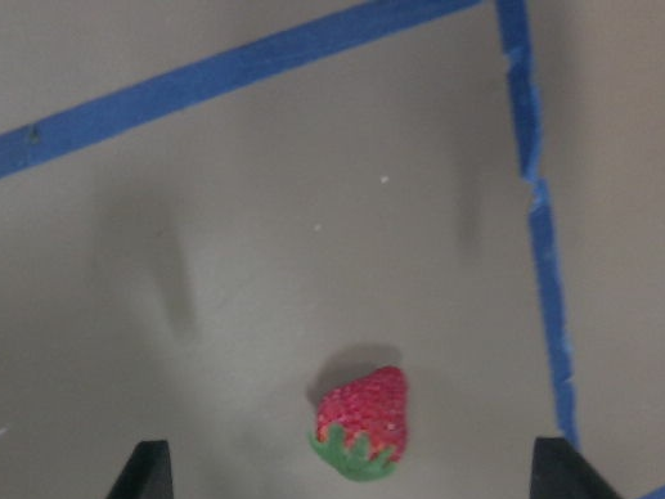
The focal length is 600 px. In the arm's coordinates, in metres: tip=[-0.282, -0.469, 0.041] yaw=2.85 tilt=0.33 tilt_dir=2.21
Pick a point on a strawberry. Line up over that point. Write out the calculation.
Strawberry: pixel (358, 437)
Going straight down, the gripper lands at: (304, 365)
Error right in the picture ≈ 0.014 m
Error up in the picture ≈ -0.023 m
Picture right, in the arm's axes = (cos(yaw), sin(yaw)) = (cos(2.85), sin(2.85)) = (-0.958, 0.287)
Picture up, in the arm's axes = (-sin(yaw), cos(yaw)) = (-0.287, -0.958)
Move = error right · picture right + error up · picture up = 0.014 · (-0.958, 0.287) + (-0.023) · (-0.287, -0.958) = (-0.007, 0.026) m
New position = tip + move = (-0.282, -0.469) + (-0.007, 0.026) = (-0.289, -0.443) m
Distance to move = √((-0.007)² + 0.026²) = 0.027 m
Lined up already (within 0.02 m)? 0.027 ≥ 0.02, so no
